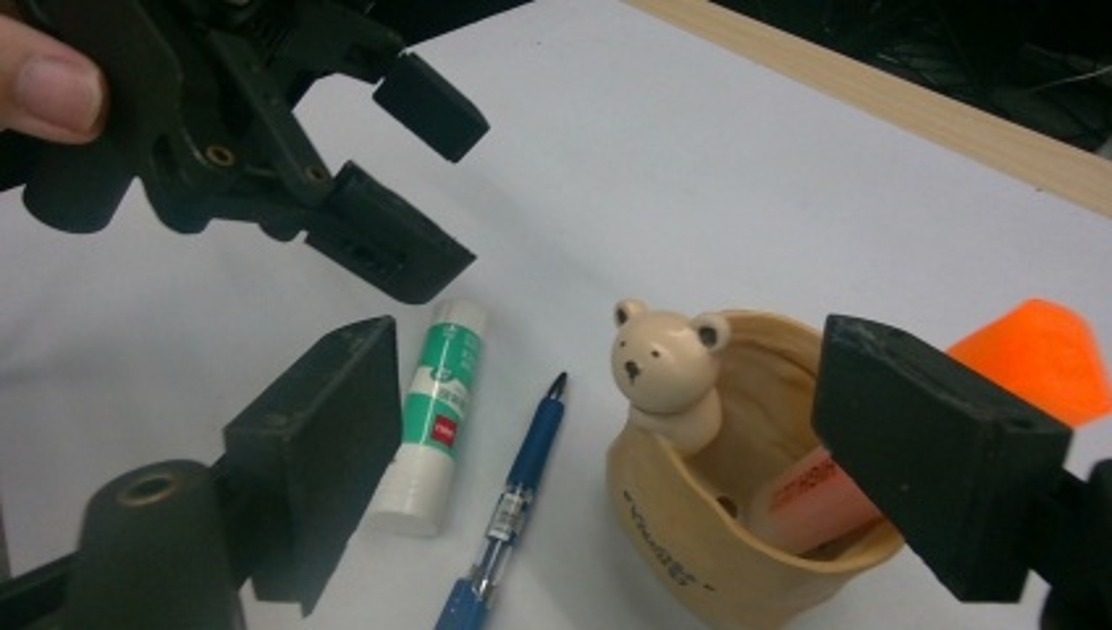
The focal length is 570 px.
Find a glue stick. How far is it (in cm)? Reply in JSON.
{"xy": [410, 494], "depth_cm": 19.5}
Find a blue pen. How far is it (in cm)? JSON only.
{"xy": [468, 599], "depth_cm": 18.7}
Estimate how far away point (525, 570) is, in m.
0.20
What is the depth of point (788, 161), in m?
0.34
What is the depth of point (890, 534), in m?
0.13
